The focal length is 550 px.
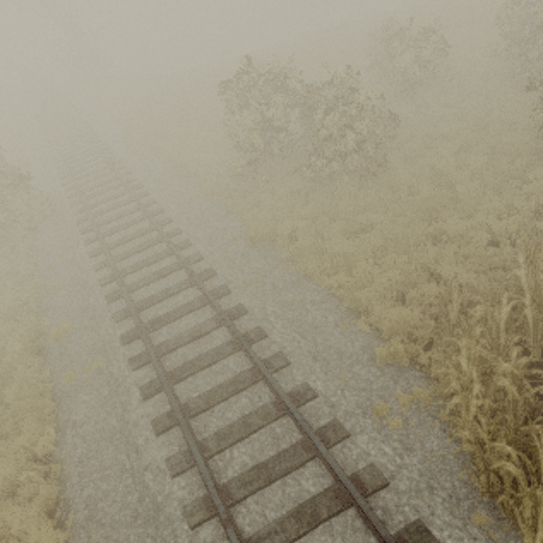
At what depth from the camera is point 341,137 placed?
50.5ft

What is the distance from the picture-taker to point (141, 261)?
1462 cm

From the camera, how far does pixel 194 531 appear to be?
704 cm

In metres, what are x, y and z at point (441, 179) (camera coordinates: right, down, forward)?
(4.38, -2.34, 13.98)

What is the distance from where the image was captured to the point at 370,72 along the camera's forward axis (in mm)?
24039

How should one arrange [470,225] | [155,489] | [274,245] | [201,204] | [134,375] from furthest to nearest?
[201,204], [274,245], [470,225], [134,375], [155,489]

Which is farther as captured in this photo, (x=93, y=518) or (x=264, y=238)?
(x=264, y=238)

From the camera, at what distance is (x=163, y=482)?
7.95m

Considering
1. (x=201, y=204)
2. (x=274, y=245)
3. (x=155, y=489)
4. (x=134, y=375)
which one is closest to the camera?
(x=155, y=489)

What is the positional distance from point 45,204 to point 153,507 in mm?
16905

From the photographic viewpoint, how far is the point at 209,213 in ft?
54.4

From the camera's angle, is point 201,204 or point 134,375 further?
point 201,204

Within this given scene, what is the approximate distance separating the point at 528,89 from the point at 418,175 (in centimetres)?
337

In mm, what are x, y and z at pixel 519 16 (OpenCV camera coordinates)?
(9169, -9284, 20339)

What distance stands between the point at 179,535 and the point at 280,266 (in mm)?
6767

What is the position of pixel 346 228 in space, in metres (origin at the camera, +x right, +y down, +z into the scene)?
(1.90, -1.02, 13.57)

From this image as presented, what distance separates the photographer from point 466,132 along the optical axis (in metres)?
16.1

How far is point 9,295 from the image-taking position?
1551 centimetres

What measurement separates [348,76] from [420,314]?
1049 cm

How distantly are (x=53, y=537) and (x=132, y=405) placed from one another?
2.43 metres

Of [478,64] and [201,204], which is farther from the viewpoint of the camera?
[478,64]

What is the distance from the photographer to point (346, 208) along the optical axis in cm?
1452
